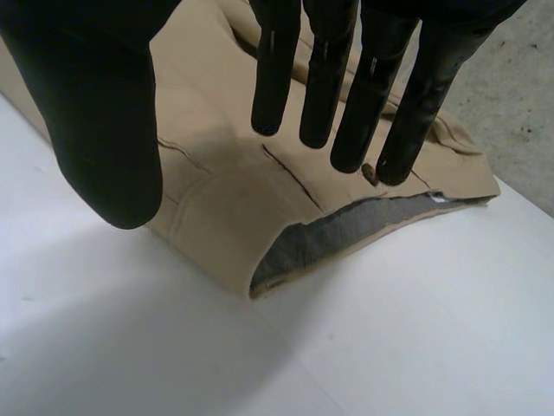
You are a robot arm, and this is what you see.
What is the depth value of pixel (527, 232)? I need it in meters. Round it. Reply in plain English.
It's about 0.45 m away.

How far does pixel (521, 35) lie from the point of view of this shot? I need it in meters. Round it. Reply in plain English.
Looks like 0.49 m.

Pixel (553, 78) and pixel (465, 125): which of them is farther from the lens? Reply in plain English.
Pixel (465, 125), it's more distant.

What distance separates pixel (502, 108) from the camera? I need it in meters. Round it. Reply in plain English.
Depth: 0.52 m.

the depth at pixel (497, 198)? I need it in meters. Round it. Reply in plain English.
Somewhere near 0.49 m.

